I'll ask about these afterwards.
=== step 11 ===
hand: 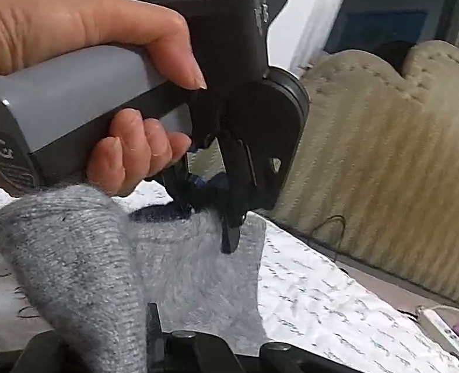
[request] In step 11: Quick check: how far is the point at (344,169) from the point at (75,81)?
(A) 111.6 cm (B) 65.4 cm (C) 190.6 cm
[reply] A
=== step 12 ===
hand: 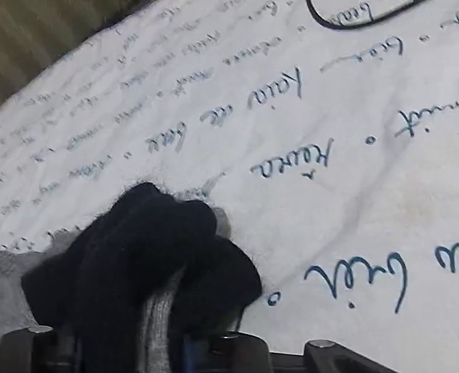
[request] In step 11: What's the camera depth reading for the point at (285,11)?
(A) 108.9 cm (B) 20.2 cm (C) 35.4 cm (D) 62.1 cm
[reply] A
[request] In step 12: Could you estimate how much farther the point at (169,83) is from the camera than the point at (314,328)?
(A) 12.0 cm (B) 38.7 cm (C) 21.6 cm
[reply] C
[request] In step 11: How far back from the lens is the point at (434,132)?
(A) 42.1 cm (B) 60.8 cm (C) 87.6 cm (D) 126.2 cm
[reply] D
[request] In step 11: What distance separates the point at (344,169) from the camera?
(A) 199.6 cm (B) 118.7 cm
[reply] B
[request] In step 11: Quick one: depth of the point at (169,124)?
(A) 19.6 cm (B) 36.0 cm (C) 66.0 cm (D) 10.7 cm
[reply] A
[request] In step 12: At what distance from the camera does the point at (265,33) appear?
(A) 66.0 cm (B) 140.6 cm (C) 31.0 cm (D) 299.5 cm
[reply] C
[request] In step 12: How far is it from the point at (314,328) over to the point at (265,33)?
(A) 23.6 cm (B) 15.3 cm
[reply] A
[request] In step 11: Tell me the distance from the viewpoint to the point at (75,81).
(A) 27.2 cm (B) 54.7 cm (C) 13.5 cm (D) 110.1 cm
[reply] C
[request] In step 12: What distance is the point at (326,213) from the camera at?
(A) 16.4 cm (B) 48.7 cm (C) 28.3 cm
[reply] A
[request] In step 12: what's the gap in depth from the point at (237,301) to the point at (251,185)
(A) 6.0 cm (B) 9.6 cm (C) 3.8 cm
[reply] A
